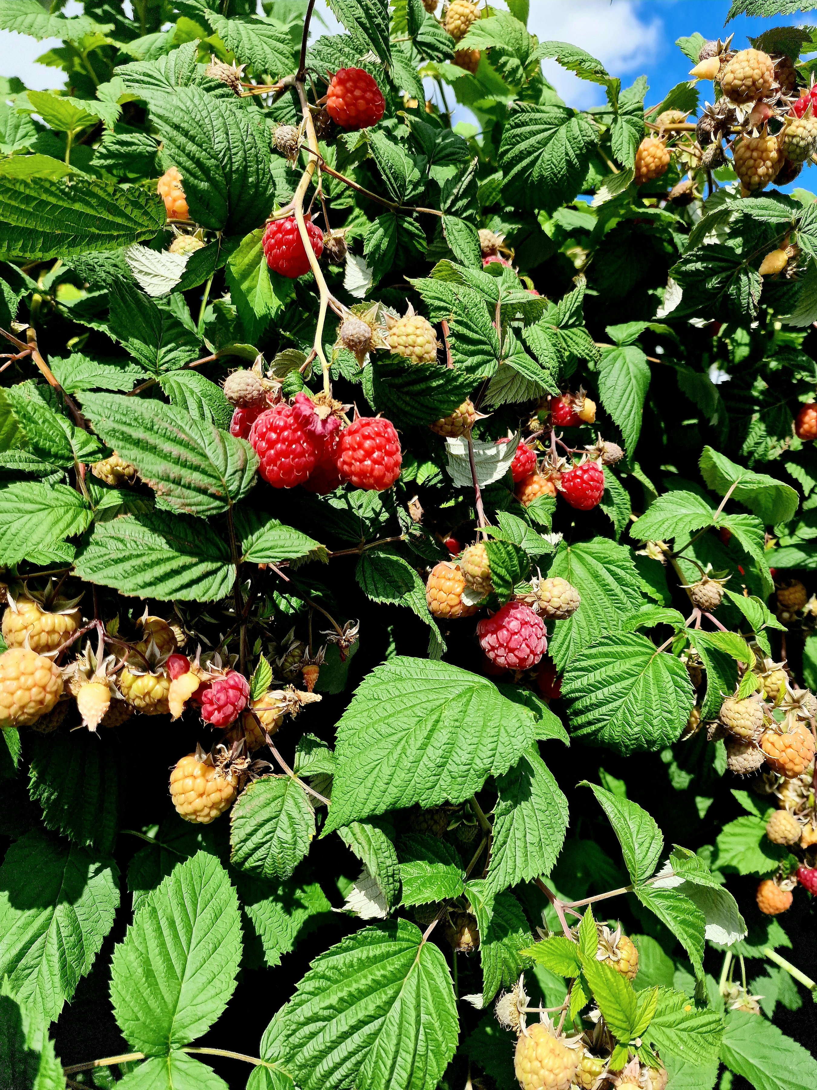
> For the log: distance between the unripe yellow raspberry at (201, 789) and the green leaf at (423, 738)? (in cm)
6.6 cm
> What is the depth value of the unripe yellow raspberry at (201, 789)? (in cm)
24.1 cm
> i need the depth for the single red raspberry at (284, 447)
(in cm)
22.4 cm
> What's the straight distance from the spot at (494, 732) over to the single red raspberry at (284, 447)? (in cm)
10.4 cm
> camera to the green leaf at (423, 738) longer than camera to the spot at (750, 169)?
no
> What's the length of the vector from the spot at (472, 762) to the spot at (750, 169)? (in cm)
26.3 cm
